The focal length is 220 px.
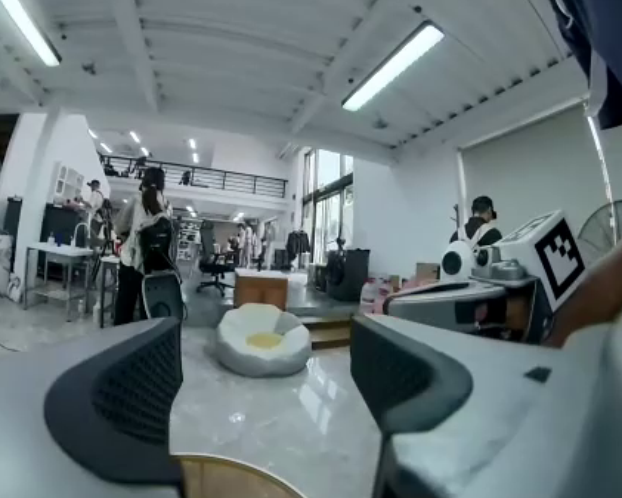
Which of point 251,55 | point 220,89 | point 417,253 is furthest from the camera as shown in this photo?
point 417,253

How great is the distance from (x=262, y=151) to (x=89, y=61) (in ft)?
15.194

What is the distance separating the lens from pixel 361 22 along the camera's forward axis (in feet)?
4.178

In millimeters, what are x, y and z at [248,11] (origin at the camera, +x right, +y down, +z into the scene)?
(-402, -1858, 1109)

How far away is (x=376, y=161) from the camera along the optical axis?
373.2 cm

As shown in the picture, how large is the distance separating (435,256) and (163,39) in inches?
168.31

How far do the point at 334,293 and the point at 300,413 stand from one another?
2906mm

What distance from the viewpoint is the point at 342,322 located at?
308.2 centimetres

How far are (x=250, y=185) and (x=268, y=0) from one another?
477.0 cm

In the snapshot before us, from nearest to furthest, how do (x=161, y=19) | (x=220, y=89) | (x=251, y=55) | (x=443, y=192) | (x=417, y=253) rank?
(x=161, y=19), (x=251, y=55), (x=220, y=89), (x=443, y=192), (x=417, y=253)

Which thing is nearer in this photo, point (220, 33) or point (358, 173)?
point (220, 33)

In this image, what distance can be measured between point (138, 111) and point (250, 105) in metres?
1.536

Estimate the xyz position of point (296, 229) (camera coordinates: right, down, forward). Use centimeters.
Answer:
(-42.0, -55.0, 648.2)

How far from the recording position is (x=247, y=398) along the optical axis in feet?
4.831

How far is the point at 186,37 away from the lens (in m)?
1.256

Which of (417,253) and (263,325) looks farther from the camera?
(417,253)

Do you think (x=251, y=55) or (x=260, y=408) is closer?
(x=260, y=408)

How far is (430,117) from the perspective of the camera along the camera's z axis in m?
2.716

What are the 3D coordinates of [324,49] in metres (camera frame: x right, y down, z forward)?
(0.207, -1.828, 1.602)

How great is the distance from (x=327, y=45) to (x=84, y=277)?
409.9 centimetres

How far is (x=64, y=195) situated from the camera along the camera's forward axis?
261.0 centimetres

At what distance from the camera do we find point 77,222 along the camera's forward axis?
1.961 metres

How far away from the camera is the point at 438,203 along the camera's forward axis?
319.6 cm
